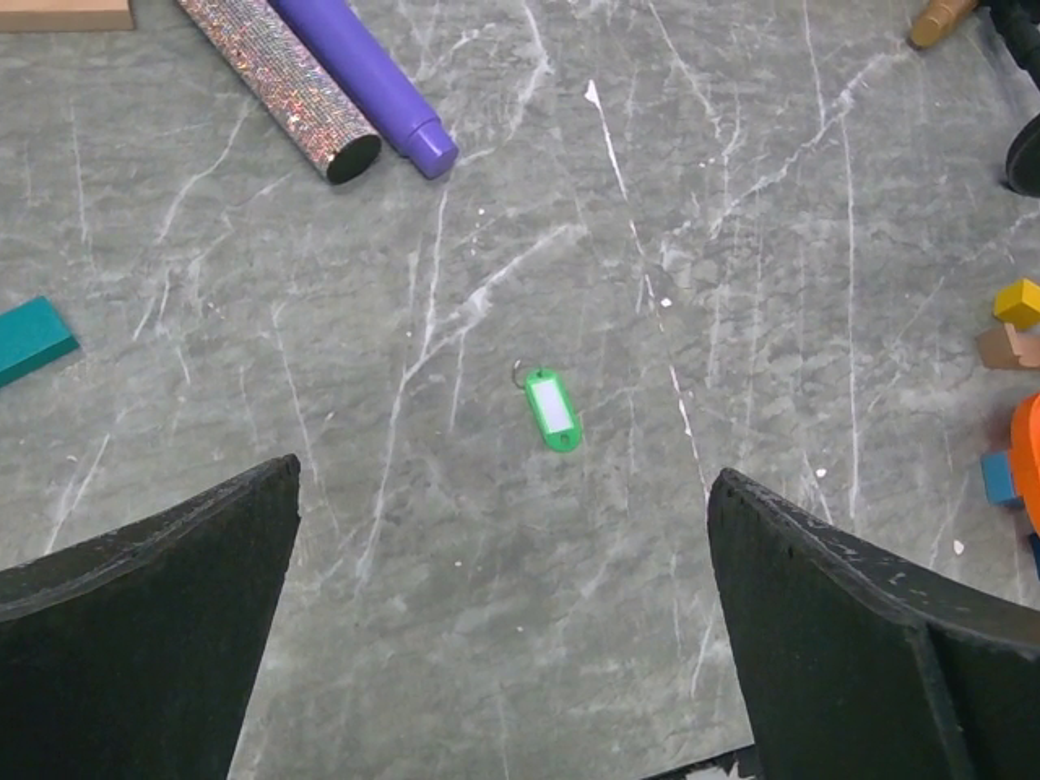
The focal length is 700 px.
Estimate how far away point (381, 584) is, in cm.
33.6
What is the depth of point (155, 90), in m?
0.391
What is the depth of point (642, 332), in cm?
43.1
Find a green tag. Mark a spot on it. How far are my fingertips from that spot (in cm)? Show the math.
Where the fingertips would meet: at (502, 477), depth: about 14.9 cm
Green tag: at (559, 426), depth: about 39.0 cm
Ahead = object depth - fingertip depth = 39.0 - 14.9 = 24.1 cm
Right of the fingertips: about 2.2 cm
Down from the fingertips: about 0.0 cm
Total distance = sqrt(ahead^2 + right^2 + down^2) = sqrt(24.1^2 + 2.2^2 + 0.0^2) = 24.2 cm
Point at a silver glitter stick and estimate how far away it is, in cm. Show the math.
Location: (316, 112)
Opposite edges: (259, 95), (310, 53)
Size in pixels = sqrt((310 - 259)^2 + (95 - 53)^2) = 66 px
True size: about 3.7 cm
Depth = focal length * true size / size in pixels = 700 * 3.7 / 66 = 39.2 cm
